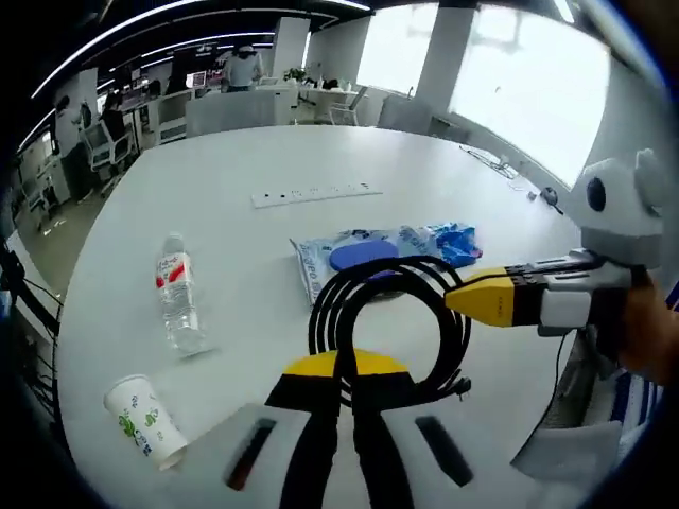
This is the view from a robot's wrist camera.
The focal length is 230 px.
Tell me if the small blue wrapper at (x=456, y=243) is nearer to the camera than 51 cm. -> Yes.
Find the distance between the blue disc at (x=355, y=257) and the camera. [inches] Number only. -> 13.0
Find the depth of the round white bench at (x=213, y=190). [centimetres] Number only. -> 41.6
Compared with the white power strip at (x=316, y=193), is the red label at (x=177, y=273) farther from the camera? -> No.
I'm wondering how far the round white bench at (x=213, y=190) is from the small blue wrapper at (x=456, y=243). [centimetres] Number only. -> 52.0
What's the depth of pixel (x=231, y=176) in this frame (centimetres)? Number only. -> 46.6
